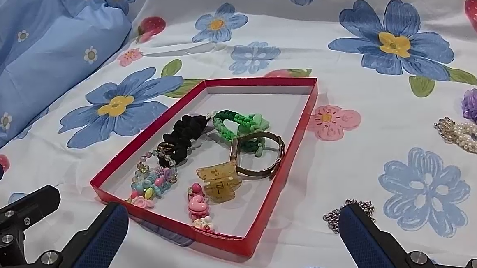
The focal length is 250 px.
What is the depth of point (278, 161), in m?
0.259
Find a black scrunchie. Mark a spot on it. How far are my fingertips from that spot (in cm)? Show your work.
Where the fingertips would meet: pixel (233, 200), depth ≈ 12.9 cm
Black scrunchie: pixel (188, 128), depth ≈ 32.7 cm
Ahead = object depth - fingertip depth = 32.7 - 12.9 = 19.8 cm
Right of the fingertips ≈ -5.7 cm
Down from the fingertips ≈ -4.0 cm
Distance = √(ahead² + right² + down²) = √(19.8² + (-5.7)² + (-4.0)²) = 21.0 cm
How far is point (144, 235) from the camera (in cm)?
19.4
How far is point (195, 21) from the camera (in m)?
0.640
